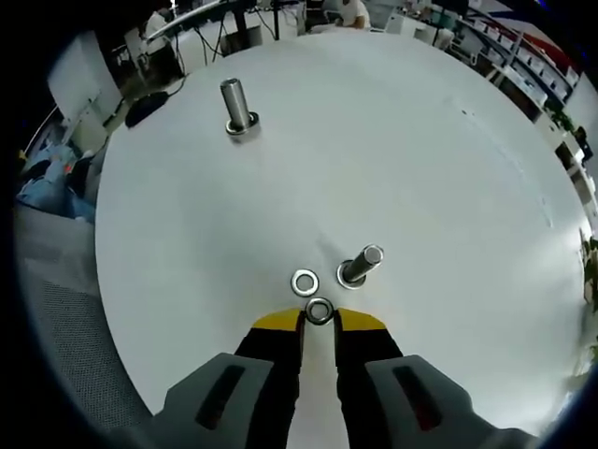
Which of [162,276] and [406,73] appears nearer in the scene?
[162,276]

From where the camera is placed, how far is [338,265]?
0.443 feet

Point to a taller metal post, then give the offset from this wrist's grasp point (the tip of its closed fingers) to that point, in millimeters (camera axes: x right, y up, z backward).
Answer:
(235,105), offset (-81, 163, -20)

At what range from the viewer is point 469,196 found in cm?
15.8

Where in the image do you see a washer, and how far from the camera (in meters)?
(319, 311), 0.122 meters

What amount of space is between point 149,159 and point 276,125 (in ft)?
0.591

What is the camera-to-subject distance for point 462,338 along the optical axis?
107 millimetres

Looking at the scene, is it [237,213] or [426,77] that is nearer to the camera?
[237,213]

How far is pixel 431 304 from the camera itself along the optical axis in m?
0.121

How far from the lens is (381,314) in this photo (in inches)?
4.74

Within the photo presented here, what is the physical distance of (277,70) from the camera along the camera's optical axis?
0.259m

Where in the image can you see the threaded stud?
(361, 265)

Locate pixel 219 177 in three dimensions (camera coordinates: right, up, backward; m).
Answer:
(-0.087, 0.043, -0.167)

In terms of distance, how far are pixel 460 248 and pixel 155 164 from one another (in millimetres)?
341

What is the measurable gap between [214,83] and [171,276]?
12.77 inches

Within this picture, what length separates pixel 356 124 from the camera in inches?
7.57

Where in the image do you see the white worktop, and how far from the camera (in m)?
[420,140], 0.186 m

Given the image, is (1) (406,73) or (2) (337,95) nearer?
(2) (337,95)

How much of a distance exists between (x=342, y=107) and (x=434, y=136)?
11.9 centimetres

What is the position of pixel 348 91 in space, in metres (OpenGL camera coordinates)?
(0.050, 0.181, -0.224)

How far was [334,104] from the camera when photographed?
20.9 centimetres
